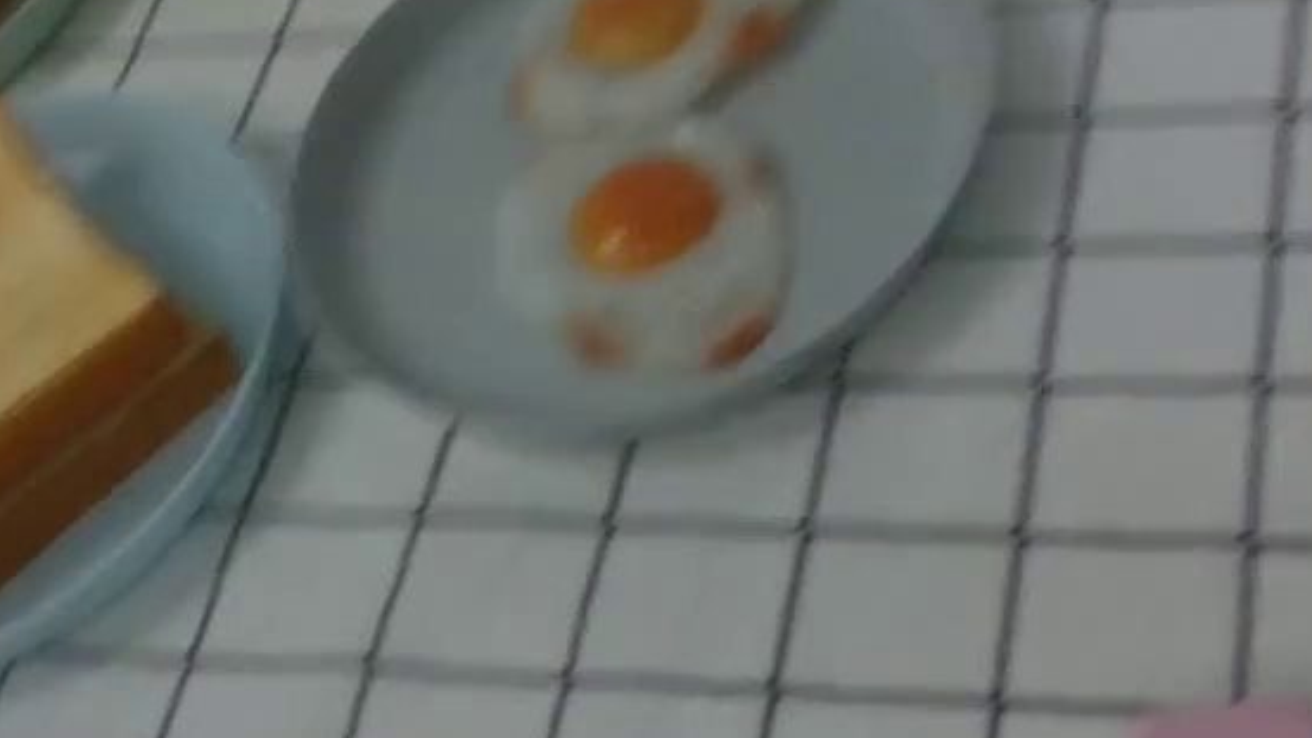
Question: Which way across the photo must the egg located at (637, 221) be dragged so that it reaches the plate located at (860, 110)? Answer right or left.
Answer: right

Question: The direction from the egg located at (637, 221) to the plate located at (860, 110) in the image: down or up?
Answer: up

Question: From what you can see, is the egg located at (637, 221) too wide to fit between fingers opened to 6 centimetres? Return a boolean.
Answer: True

